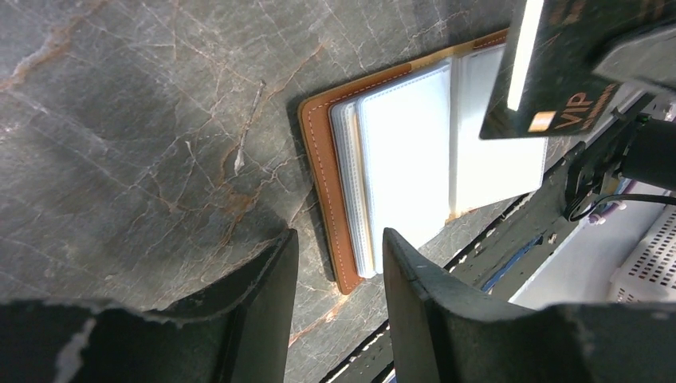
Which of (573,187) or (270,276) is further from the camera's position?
(573,187)

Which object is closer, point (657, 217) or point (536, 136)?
point (536, 136)

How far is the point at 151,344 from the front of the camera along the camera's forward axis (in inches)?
1.61

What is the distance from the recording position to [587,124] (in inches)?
6.28

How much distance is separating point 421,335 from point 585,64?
13.0 cm

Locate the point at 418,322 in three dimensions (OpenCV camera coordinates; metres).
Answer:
(0.017, 0.029, 0.077)

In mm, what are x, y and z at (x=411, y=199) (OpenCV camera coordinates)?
(34, 3, 173)

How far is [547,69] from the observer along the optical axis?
0.138 metres

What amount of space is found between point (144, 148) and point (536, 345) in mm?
112

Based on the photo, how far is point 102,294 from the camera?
0.378 feet

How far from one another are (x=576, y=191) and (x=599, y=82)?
0.715ft

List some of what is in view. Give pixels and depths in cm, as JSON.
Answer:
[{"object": "black card", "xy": [558, 72], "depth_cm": 13.8}]

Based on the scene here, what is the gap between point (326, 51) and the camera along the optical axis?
0.426ft

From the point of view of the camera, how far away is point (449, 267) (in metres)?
0.251

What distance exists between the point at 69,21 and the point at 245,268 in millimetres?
77

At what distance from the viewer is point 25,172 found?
92mm

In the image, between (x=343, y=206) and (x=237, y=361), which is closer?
(x=237, y=361)

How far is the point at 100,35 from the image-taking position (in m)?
0.090
